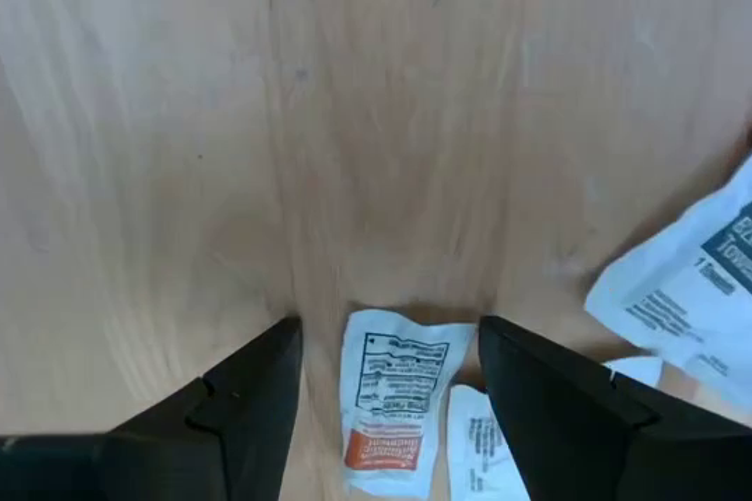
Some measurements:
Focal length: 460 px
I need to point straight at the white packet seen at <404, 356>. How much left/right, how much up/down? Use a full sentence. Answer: In the plane at right angles to the fingers, the tool must move to align with the white packet seen at <404, 356> by 0.004 m right and 0.004 m down.
